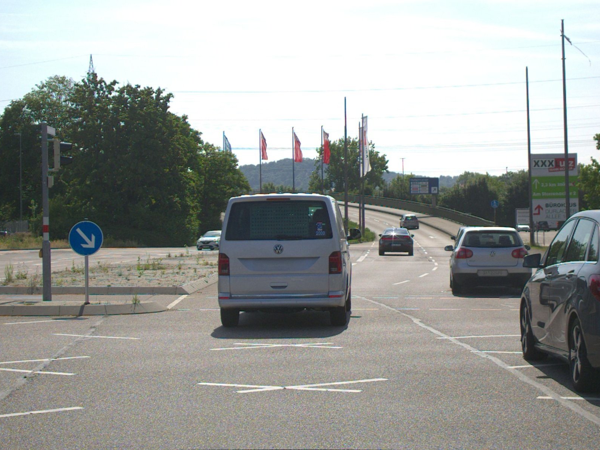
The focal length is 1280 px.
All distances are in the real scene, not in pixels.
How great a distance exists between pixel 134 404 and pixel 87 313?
1147cm

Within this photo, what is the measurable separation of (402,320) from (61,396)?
31.3 ft

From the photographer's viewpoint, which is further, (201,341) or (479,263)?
(479,263)

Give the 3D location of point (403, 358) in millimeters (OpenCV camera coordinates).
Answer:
(1112, 1420, 13807)

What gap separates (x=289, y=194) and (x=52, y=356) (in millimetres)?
4943

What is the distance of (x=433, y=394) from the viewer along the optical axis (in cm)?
1078

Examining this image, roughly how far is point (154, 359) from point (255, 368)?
1.37 metres

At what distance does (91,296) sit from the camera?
26452 mm

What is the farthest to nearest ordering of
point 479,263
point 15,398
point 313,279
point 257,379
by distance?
point 479,263, point 313,279, point 257,379, point 15,398

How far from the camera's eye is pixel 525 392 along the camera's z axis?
10763mm

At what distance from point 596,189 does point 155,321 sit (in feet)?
183

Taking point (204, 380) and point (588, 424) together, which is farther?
point (204, 380)

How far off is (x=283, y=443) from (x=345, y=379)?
345 centimetres

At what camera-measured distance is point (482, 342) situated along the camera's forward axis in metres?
15.7

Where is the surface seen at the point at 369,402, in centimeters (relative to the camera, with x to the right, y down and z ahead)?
(56, 141, 1032)

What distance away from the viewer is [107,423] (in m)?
9.45

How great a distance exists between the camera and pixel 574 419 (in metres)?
9.38

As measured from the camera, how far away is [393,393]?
10.9 m

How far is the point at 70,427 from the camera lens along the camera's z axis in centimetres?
932

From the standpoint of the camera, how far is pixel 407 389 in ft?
36.8

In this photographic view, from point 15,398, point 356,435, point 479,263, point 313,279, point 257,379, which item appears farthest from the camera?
point 479,263

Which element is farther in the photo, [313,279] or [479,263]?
[479,263]

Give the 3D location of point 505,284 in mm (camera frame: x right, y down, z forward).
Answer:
(4314, 1251, 27065)
